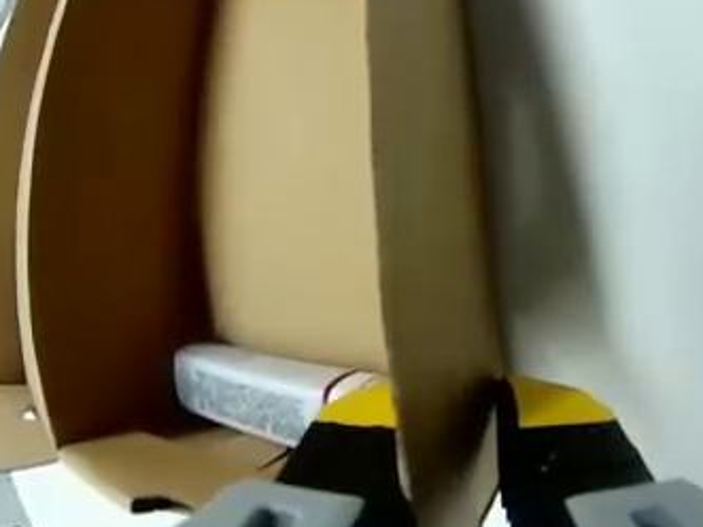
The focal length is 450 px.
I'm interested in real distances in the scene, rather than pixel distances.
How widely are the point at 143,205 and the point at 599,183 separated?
0.625ft

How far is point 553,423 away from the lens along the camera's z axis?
0.270 feet

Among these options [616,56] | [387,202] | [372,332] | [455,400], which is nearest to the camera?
[387,202]

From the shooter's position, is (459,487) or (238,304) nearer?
(459,487)

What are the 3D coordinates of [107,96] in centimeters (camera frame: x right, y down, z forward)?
(-11.6, -6.8, 17.4)

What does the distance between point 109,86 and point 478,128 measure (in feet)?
0.537

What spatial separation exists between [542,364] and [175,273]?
16.6 centimetres

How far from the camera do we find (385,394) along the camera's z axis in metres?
0.101

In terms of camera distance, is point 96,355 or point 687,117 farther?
point 96,355

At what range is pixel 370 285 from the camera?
0.165 m

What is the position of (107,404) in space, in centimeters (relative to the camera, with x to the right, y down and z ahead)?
(-10.8, 6.4, 16.8)

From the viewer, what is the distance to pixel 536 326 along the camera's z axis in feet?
0.453

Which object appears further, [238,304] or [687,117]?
[238,304]

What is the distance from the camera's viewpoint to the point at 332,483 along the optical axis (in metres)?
0.073

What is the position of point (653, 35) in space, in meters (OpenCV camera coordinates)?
(0.100, -0.075, 0.111)

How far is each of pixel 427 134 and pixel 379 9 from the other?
0.029 m

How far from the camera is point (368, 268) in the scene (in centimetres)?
16.5

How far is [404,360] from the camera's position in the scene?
0.075m

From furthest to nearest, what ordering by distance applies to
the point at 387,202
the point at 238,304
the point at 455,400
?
the point at 238,304
the point at 455,400
the point at 387,202

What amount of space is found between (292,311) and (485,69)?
121mm

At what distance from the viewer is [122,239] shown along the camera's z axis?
0.605ft

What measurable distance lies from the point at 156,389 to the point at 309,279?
9.3 cm

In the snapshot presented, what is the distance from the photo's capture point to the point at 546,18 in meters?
0.131
